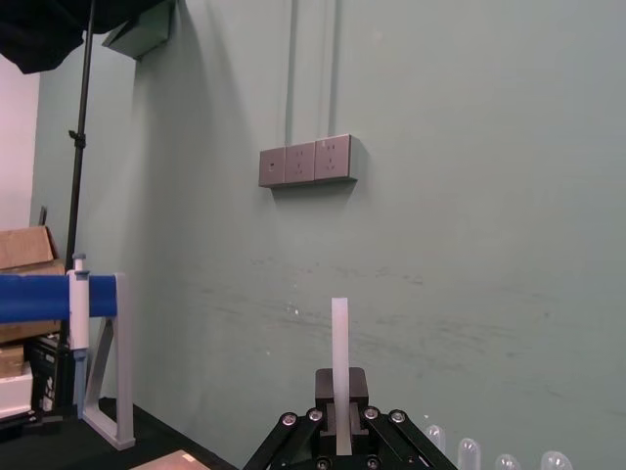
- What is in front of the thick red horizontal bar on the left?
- The bar is blue, not red.
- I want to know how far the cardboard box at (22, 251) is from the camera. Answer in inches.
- The depth is 61.1 inches.
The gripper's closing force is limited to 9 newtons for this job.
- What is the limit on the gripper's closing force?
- The closing force is limited to 9 newtons.
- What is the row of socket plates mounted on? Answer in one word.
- Wall
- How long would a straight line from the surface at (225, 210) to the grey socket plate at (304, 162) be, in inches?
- They're about 13.2 inches apart.
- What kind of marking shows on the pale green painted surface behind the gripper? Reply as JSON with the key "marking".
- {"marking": "dark scuff marks"}
